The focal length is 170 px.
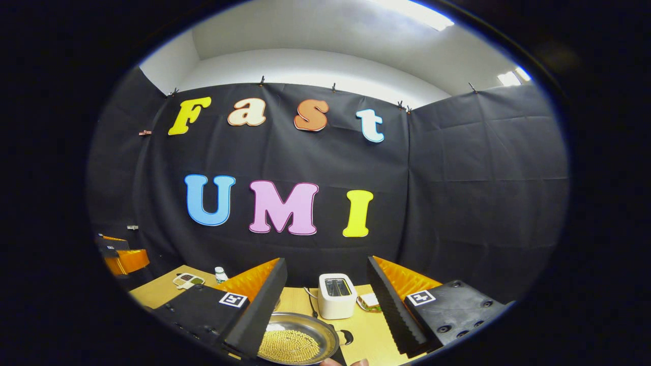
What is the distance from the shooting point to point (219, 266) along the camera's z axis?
73.9 cm

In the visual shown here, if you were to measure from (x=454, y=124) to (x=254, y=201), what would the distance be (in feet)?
4.436

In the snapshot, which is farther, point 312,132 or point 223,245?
point 312,132

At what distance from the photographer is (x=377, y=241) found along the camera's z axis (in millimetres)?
930

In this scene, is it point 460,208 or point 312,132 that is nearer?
point 460,208

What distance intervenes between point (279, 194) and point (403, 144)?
94.1 cm

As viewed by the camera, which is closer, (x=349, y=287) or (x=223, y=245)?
(x=349, y=287)

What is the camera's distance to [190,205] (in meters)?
0.709

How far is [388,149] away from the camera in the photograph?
105.1 cm

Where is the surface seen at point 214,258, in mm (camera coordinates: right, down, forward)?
(-680, 493, 738)

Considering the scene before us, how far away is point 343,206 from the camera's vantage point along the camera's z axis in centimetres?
92.4

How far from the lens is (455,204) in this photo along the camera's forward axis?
2.276ft

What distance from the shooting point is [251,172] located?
869 millimetres

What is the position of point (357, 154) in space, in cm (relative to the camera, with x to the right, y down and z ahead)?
(19.6, -23.4, 100.0)

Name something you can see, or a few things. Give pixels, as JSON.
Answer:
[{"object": "pot", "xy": [297, 346]}]

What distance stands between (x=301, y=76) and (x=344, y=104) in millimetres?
585

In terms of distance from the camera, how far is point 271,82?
1031 mm

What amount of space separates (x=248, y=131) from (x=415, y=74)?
2.619 meters
